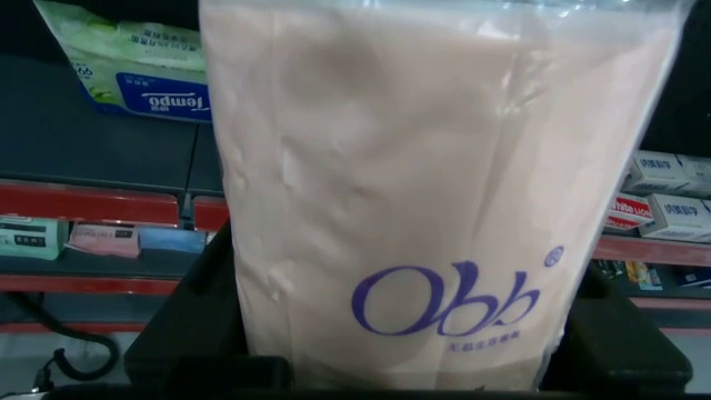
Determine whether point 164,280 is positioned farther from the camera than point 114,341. No
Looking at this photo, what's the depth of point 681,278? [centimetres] 104.7 centimetres
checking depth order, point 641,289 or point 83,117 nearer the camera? Point 83,117
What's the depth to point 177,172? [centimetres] 37.4 centimetres
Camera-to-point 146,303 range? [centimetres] 101.0 centimetres
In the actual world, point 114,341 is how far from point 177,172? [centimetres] 88.8 centimetres
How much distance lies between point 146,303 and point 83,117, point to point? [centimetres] 79.4 centimetres
